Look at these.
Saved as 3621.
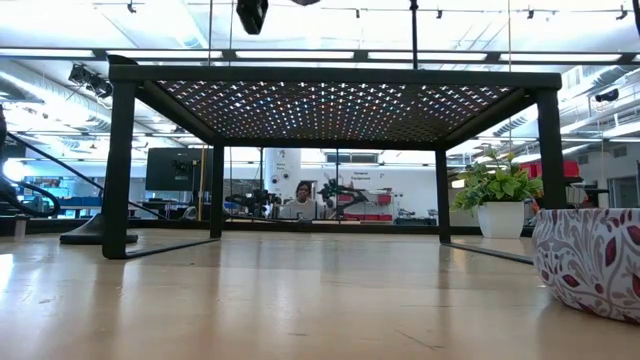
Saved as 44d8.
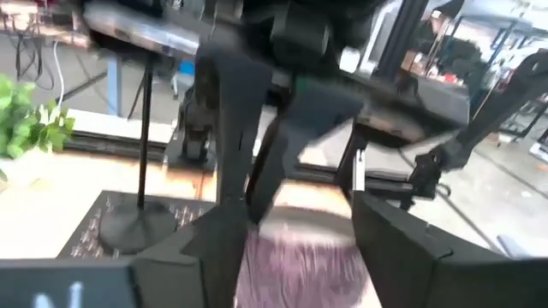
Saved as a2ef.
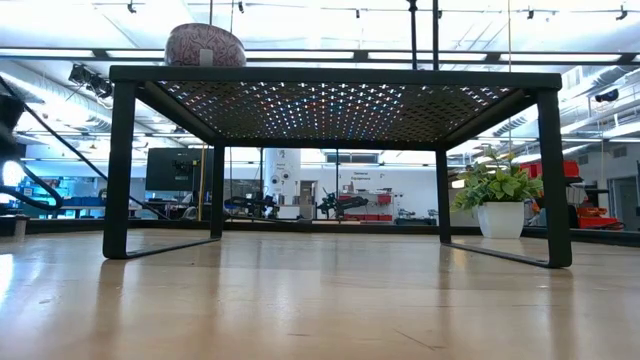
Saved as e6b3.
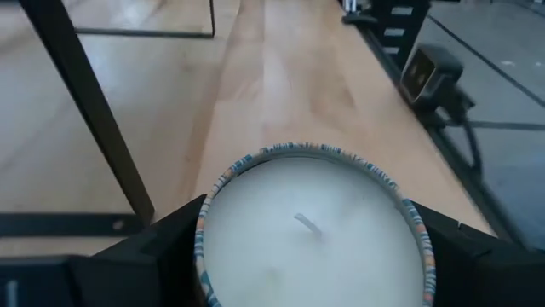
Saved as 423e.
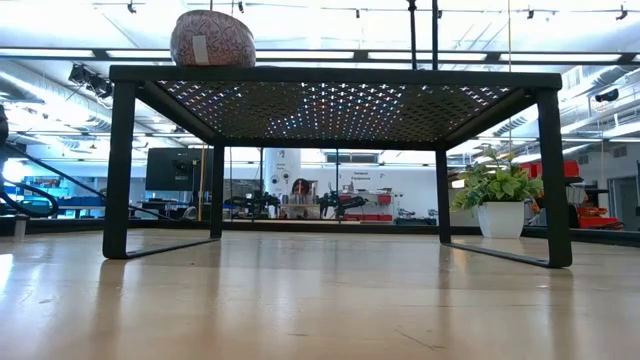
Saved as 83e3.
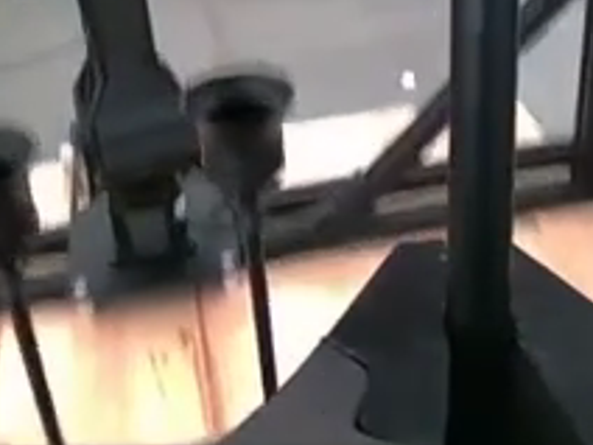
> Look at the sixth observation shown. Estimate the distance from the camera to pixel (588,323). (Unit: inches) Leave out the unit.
3.1
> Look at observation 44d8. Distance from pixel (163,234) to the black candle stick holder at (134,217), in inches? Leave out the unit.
1.3
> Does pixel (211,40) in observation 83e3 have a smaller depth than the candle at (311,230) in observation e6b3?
Nope.
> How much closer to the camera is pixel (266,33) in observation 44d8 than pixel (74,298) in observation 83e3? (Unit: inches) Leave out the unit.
22.9
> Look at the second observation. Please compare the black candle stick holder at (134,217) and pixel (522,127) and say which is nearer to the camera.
black candle stick holder at (134,217)
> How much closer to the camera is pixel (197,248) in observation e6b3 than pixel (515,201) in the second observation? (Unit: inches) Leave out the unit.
113.7
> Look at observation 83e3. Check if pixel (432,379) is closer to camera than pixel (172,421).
Yep.
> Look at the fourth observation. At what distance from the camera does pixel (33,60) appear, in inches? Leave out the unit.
11.8
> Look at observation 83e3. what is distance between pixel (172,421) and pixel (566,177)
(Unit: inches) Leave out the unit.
15.0
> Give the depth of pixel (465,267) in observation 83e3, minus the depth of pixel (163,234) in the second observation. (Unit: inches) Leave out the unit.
-7.1
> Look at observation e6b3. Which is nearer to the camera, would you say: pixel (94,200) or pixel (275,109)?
pixel (94,200)
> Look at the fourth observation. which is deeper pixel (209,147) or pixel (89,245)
pixel (209,147)
